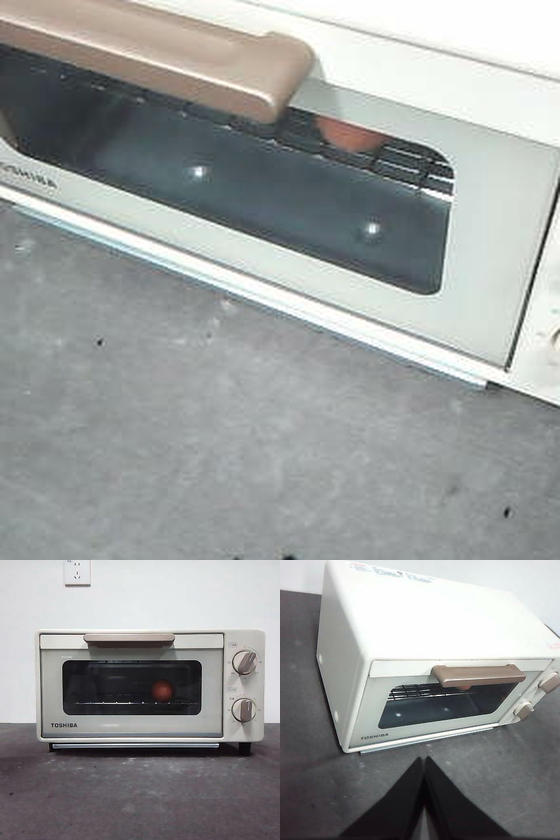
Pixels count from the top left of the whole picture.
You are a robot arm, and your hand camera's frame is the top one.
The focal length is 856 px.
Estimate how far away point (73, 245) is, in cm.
47.7
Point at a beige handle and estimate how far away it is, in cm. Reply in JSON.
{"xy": [120, 40], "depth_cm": 26.8}
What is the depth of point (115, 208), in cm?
42.8
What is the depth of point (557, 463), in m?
0.384
